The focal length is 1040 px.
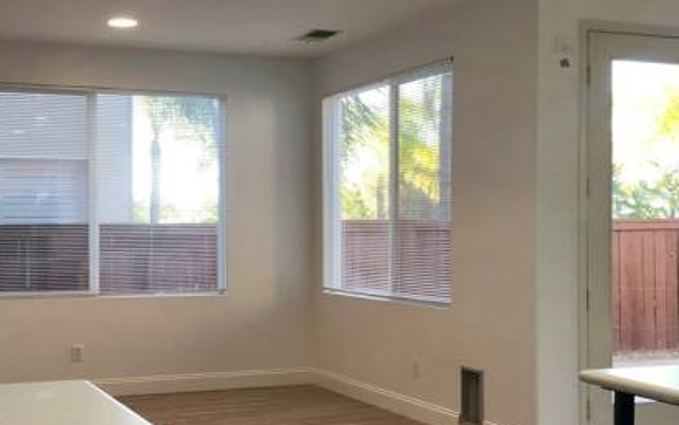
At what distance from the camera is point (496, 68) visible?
5373 millimetres

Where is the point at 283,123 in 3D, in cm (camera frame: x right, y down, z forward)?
(-41, -64, 754)

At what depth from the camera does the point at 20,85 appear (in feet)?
22.4

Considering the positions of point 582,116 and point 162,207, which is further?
point 162,207

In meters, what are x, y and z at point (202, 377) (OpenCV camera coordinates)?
(-0.96, 1.16, 7.25)

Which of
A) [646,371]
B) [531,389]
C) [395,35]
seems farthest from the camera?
[395,35]

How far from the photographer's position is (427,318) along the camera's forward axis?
606cm

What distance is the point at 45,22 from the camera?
19.9 ft

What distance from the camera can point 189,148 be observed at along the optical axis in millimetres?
7338

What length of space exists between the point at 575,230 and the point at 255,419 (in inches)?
89.3

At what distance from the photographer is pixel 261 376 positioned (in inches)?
293

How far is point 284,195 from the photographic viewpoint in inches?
297

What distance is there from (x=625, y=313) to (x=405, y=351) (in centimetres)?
148

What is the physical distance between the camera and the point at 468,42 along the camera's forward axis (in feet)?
18.5

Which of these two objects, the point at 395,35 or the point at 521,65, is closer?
the point at 521,65

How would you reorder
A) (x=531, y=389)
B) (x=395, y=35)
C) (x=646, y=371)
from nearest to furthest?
(x=646, y=371) < (x=531, y=389) < (x=395, y=35)

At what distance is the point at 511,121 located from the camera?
5271mm

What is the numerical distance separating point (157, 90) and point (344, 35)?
1464 mm

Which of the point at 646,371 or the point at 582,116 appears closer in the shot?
the point at 646,371

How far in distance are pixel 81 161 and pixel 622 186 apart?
11.8ft

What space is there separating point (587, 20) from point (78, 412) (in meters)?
3.84

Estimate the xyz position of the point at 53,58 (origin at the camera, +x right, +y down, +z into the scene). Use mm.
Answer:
(-1886, -1012, 6873)

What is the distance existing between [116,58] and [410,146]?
215 cm
